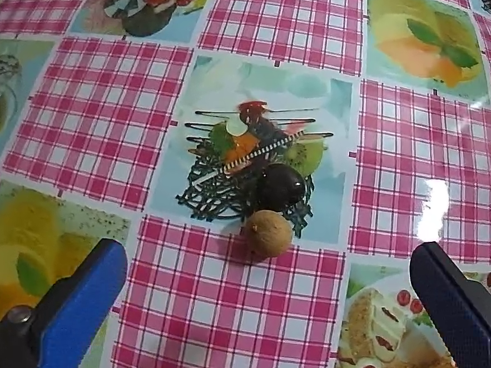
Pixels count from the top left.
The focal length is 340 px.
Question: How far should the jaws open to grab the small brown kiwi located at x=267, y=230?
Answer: 0.026m.

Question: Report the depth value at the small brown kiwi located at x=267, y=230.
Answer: 0.173m.

